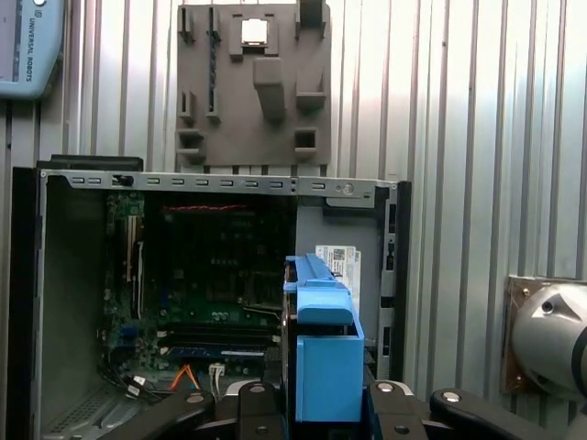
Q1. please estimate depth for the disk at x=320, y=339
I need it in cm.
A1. 11.3 cm

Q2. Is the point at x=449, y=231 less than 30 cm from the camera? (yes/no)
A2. No

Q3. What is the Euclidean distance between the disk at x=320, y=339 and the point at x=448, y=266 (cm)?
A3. 43.9 cm

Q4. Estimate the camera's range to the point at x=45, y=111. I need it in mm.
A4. 500 mm

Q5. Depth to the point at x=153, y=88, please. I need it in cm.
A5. 50.0 cm

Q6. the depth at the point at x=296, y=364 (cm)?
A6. 11.2 cm

